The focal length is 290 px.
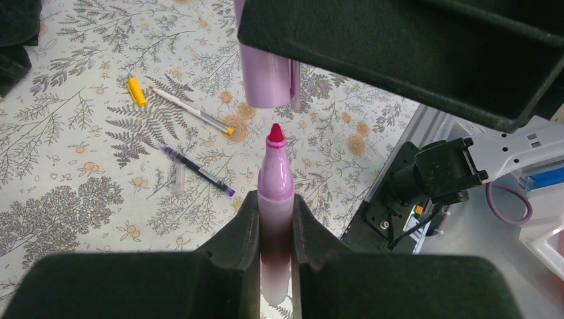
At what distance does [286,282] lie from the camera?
141 millimetres

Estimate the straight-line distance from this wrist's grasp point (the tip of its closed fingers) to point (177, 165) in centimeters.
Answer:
27.5

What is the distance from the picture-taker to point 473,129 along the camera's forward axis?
652mm

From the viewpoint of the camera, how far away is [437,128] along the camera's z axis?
0.610 meters

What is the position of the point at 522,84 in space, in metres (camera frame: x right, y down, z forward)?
(0.064, -0.021, 0.076)

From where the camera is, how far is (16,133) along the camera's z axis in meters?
0.336

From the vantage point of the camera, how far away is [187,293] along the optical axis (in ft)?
0.115

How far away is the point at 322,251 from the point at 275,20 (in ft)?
0.202

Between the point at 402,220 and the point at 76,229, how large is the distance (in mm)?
470

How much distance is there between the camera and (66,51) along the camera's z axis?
0.390 metres

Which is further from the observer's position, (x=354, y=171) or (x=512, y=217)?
(x=512, y=217)

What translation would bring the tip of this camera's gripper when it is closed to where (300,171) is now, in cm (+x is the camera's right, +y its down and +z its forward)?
(3.0, -0.5, 30.7)

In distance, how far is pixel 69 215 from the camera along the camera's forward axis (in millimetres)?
327

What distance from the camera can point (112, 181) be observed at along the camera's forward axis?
35.5 centimetres

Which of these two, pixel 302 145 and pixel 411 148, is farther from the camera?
pixel 411 148

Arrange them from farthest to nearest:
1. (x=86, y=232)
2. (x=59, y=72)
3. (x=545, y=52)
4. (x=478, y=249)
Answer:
(x=478, y=249), (x=59, y=72), (x=86, y=232), (x=545, y=52)

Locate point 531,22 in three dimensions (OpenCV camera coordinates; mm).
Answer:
(63, -36, 73)

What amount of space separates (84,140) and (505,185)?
0.793 metres

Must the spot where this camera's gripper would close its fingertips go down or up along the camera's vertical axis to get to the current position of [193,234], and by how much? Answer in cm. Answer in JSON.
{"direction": "down", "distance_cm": 7.5}

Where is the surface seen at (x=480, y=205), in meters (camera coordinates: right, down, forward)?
(0.400, 0.088, 0.575)

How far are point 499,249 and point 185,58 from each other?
677 mm

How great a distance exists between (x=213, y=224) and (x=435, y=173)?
311mm

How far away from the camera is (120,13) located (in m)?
0.438

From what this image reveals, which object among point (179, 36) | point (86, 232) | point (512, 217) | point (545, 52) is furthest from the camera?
point (512, 217)

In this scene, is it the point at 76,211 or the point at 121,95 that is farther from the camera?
the point at 121,95

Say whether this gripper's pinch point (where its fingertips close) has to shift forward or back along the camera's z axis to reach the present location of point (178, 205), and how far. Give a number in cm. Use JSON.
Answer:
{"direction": "forward", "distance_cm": 22.4}

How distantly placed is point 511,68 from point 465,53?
1.3cm
